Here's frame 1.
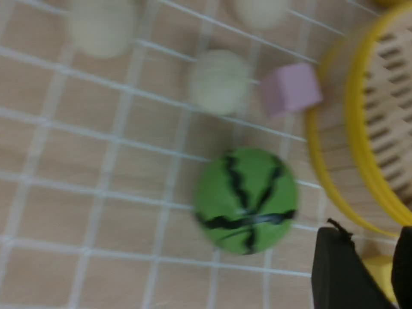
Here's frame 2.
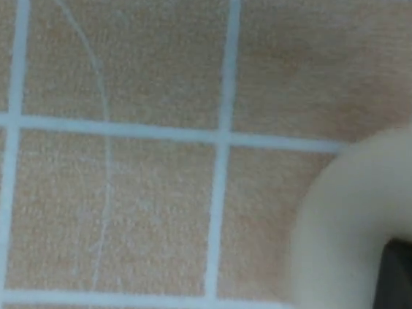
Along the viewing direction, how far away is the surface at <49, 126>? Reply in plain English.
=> The camera is 14.8 cm from the surface at <49, 126>.
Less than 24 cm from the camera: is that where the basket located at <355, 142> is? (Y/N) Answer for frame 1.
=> N
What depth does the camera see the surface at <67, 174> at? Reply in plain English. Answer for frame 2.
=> 14.9 cm, roughly.
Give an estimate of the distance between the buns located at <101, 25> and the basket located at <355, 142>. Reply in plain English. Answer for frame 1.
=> approx 20.5 cm
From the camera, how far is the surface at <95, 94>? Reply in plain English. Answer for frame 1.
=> Its depth is about 28.7 cm.
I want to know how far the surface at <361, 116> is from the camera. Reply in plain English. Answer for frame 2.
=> Roughly 16.1 cm from the viewpoint.
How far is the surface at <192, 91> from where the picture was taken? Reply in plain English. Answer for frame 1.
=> The surface at <192, 91> sits about 30.2 cm away.
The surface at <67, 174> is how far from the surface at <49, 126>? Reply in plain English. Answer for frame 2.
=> About 1.2 cm, straight-line.
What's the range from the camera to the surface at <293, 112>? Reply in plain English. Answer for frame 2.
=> Roughly 15.8 cm.
